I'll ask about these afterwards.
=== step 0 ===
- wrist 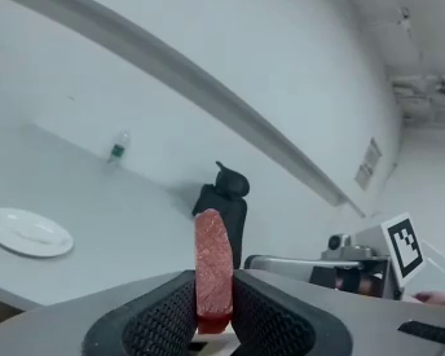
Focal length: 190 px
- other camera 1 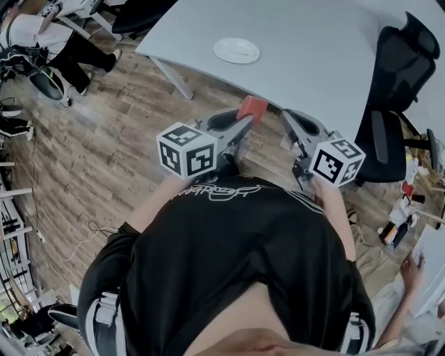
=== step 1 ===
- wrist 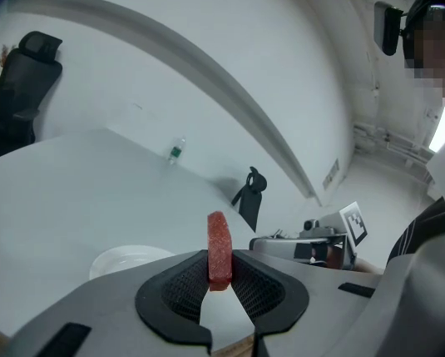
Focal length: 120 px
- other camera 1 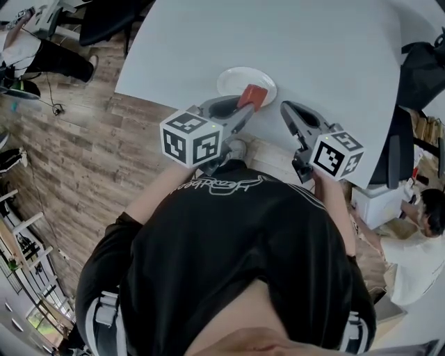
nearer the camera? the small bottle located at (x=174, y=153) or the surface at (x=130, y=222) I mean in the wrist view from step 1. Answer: the surface at (x=130, y=222)
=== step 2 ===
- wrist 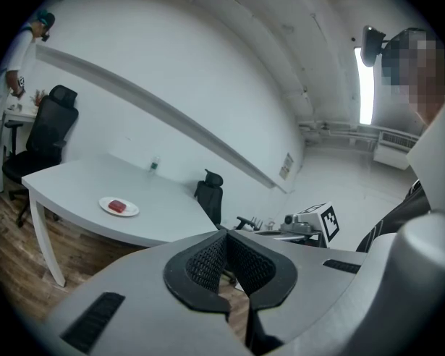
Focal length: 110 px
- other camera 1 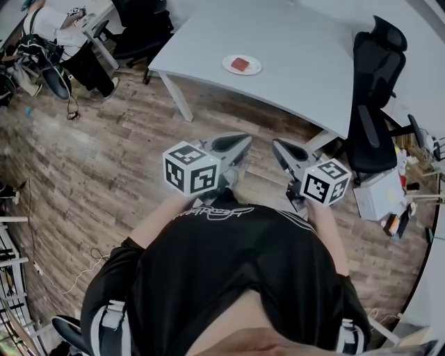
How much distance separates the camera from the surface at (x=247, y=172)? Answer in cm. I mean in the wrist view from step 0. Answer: about 152 cm
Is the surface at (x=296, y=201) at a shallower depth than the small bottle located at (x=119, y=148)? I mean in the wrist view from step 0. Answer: no
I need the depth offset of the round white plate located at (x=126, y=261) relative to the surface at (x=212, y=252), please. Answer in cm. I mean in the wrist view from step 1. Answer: about 6 cm
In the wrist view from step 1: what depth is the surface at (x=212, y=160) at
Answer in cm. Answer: about 108 cm
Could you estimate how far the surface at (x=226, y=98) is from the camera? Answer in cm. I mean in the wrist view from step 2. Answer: about 121 cm
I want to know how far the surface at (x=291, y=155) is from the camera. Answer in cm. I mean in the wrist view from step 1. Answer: about 134 cm
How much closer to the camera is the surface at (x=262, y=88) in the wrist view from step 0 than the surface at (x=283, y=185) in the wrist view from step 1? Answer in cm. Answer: 42 cm
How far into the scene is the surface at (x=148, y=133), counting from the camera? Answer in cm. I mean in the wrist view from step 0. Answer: about 113 cm
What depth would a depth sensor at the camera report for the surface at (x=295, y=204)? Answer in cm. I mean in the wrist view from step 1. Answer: about 199 cm
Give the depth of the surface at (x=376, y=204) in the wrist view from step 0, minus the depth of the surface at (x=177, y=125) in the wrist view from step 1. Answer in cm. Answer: 154 cm
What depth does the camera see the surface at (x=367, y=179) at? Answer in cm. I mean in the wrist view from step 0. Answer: about 212 cm
